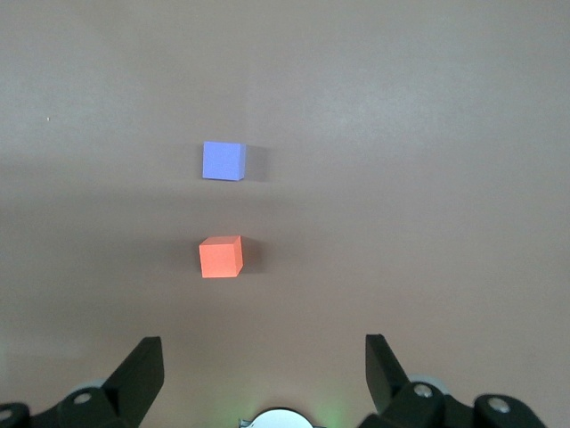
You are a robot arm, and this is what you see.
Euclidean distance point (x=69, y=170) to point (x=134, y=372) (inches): 26.0
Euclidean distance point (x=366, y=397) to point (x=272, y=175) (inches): 19.4
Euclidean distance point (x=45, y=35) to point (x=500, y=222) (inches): 34.7
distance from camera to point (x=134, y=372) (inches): 4.8
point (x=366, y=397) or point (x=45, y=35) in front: point (x=45, y=35)
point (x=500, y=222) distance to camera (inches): 24.3
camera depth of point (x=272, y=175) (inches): 24.8
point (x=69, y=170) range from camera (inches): 25.7
